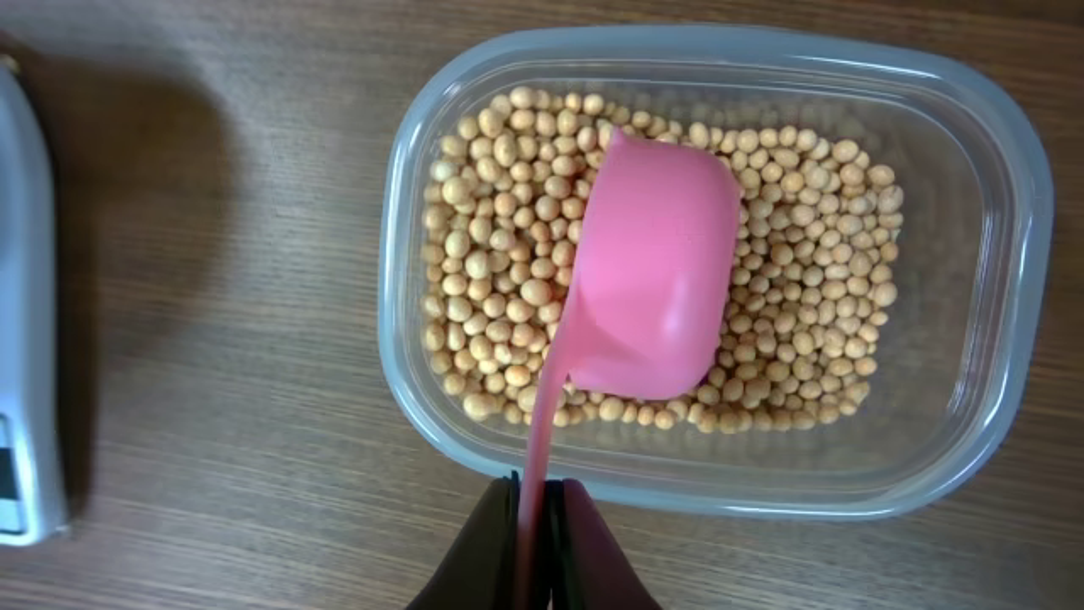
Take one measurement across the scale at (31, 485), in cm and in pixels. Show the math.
Real size ≈ 17.5 cm
Opposite edges: (33, 114), (33, 543)
Size in pixels = 543 - 114 = 429 px
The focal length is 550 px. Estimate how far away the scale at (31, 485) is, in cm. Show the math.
Depth = focal length × real size / size in pixels = 550 × 17.5 / 429 = 22.4 cm
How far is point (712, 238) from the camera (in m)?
0.128
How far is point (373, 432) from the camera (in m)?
0.224
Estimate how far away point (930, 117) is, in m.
0.133
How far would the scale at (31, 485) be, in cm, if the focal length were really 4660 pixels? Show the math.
Depth = focal length × real size / size in pixels = 4660 × 17.5 / 429 = 190.1 cm
